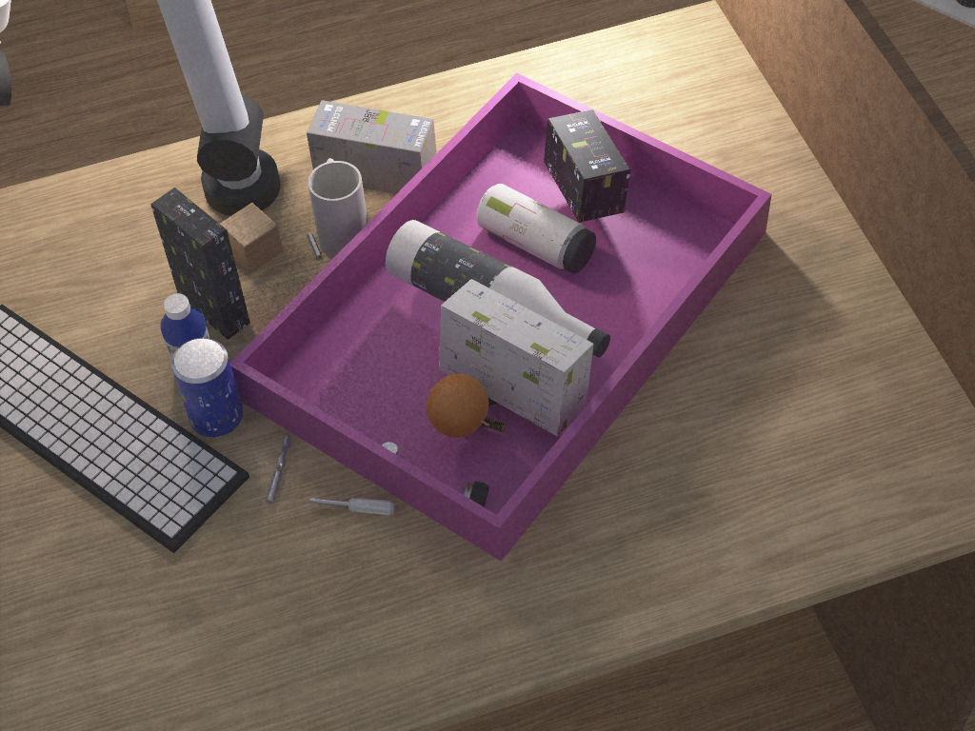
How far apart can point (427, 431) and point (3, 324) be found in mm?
572

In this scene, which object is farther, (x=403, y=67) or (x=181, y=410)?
(x=403, y=67)

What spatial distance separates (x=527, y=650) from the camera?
5.925 ft

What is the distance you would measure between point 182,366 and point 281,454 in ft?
0.529

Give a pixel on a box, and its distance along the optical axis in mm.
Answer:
(372, 143), 2144 mm

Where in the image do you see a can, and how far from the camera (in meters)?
[208,386], 1.901 meters

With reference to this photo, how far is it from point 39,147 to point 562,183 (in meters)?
1.760

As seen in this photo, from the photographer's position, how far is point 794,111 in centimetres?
224.9

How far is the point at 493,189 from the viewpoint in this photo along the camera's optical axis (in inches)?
83.53

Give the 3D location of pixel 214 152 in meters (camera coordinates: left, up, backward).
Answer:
(0.352, 0.275, -2.108)

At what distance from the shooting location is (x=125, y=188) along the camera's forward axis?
2.237 meters

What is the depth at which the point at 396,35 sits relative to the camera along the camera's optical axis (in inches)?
144.66

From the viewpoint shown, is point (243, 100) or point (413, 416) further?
point (243, 100)

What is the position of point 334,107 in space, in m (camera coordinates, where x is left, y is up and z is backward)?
(0.205, 0.346, -2.186)

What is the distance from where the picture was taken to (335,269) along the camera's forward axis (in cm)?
204.5

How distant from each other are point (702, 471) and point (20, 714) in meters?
0.821

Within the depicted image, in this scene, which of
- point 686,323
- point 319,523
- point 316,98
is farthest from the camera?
point 316,98

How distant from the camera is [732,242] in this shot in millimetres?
2045

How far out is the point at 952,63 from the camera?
3.558m
